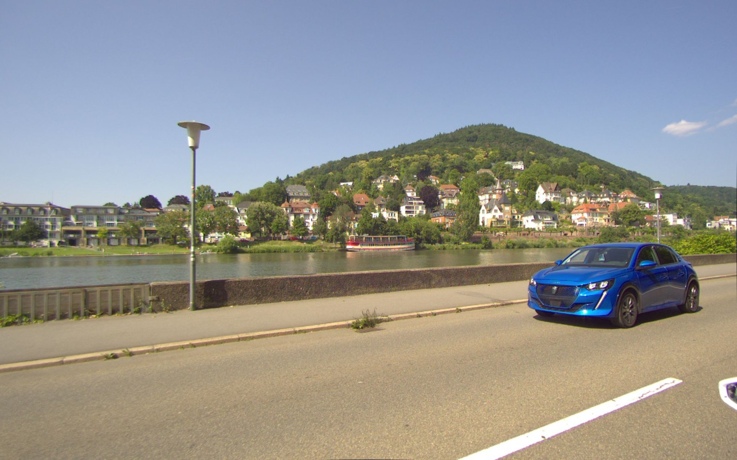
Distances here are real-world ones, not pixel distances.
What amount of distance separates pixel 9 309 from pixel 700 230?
1383 inches

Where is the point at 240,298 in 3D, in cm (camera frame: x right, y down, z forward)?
(-305, 149, 885)

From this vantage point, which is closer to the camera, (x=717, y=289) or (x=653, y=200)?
(x=717, y=289)

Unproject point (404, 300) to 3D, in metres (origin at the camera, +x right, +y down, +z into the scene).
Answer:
(0.78, 1.53, 8.89)

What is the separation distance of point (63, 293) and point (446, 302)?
777cm

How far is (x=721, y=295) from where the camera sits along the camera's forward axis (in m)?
8.71

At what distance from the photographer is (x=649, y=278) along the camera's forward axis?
7300 mm

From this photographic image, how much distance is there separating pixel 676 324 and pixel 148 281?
975cm

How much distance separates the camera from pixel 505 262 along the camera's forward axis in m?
13.6

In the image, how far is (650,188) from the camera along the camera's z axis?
18958 millimetres

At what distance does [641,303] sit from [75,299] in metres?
10.8

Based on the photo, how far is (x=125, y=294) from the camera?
25.8ft

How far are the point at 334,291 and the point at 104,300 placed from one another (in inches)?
199

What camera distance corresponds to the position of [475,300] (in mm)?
8831

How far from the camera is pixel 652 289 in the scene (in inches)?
279

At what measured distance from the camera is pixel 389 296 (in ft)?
30.8

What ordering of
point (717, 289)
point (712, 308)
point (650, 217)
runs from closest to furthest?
1. point (712, 308)
2. point (717, 289)
3. point (650, 217)

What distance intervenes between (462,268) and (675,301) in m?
5.66

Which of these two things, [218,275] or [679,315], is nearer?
[679,315]

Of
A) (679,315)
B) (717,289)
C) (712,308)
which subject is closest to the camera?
(679,315)

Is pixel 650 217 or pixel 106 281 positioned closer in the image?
pixel 106 281

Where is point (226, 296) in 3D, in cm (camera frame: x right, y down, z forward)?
(-333, 141, 869)

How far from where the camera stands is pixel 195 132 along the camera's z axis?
27.5 ft
